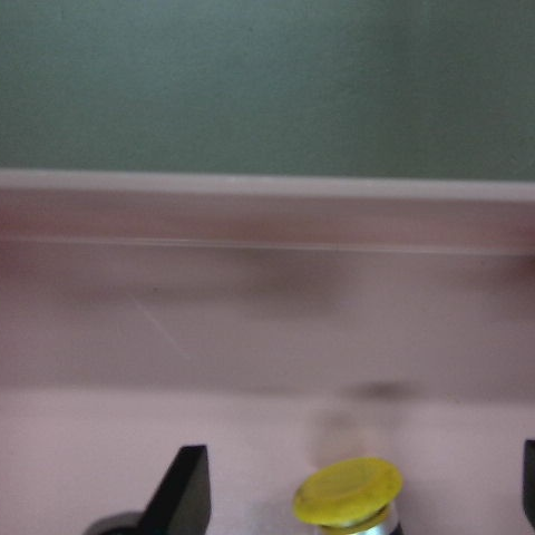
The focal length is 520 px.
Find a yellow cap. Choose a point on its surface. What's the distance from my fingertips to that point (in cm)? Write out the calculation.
Where the fingertips would meet: pixel (362, 455), depth ~ 16.0 cm
Yellow cap: pixel (348, 490), depth ~ 17.2 cm
Ahead = object depth - fingertip depth = 17.2 - 16.0 = 1.2 cm
Right of the fingertips ~ -0.4 cm
Down from the fingertips ~ 1.6 cm
Straight-line distance = sqrt(ahead**2 + right**2 + down**2) = sqrt(1.2**2 + (-0.4)**2 + 1.6**2) = 2.0 cm
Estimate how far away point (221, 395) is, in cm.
19.8
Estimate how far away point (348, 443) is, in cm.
19.6
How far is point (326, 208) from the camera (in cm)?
11.7
